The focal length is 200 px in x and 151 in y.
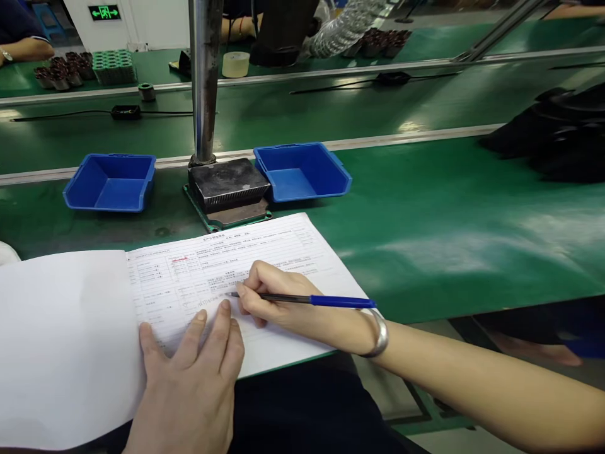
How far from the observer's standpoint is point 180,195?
11.80 inches

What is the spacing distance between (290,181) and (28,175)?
516 mm

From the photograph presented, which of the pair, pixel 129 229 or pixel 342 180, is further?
pixel 342 180

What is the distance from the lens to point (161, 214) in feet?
0.875

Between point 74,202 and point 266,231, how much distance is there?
30.1 cm

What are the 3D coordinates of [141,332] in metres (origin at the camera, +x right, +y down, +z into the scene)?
(-0.164, 0.162, 0.172)

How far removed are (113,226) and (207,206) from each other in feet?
0.551

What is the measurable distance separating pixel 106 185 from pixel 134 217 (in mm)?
110

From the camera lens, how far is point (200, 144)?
0.271 metres

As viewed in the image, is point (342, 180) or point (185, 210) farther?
point (342, 180)

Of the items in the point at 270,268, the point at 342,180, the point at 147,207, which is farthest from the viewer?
the point at 342,180

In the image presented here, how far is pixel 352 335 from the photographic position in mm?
233

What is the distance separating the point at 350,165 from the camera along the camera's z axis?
47.3cm

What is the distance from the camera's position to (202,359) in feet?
0.554

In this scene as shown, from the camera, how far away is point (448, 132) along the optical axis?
65.4cm

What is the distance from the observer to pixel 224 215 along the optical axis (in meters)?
0.282

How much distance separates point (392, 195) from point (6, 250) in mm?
638

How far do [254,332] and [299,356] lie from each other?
0.176 feet

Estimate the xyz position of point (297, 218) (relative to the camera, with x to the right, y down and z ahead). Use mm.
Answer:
(-6, -18, 333)

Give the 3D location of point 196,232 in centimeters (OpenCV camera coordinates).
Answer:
(-14.9, 1.3, 27.7)

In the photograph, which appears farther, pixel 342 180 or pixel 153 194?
pixel 342 180

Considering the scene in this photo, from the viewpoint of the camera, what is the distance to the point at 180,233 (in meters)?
0.266

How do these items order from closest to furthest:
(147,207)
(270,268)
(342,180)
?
(270,268) < (147,207) < (342,180)
